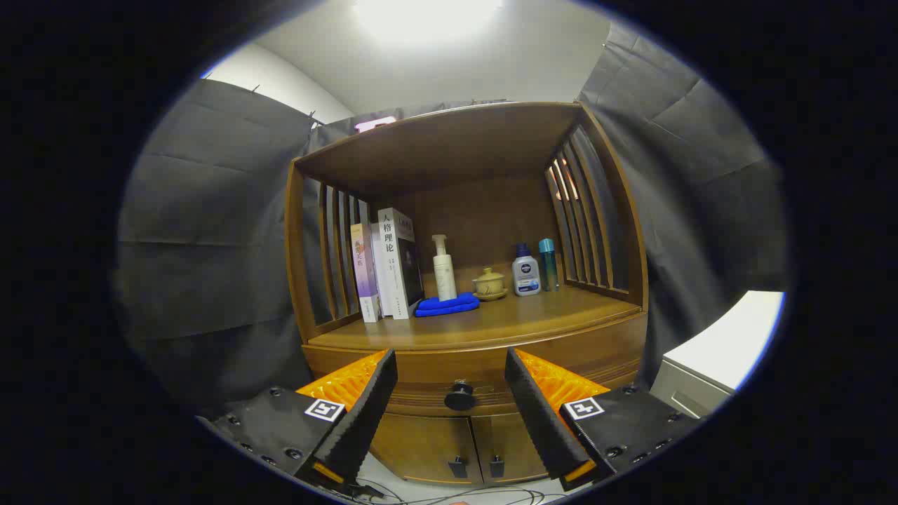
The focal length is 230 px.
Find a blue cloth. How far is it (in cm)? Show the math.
Pixel: (431, 307)
Edges: (416, 309), (478, 299)
Size in pixels = √((478 - 416)² + (309 - 299)²) = 63 px
Physical size ≈ 13.3 cm
Depth = focal length × physical size / size in pixels = 230 × 13.3 / 63 = 48.6 cm
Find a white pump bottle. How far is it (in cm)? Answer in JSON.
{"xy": [444, 274], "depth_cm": 53.9}
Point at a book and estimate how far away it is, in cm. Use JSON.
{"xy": [397, 230], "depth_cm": 49.7}
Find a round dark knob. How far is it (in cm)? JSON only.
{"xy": [459, 400], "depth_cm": 22.5}
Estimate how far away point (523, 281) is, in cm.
51.9
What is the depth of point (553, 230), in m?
0.59
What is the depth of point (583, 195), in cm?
39.3
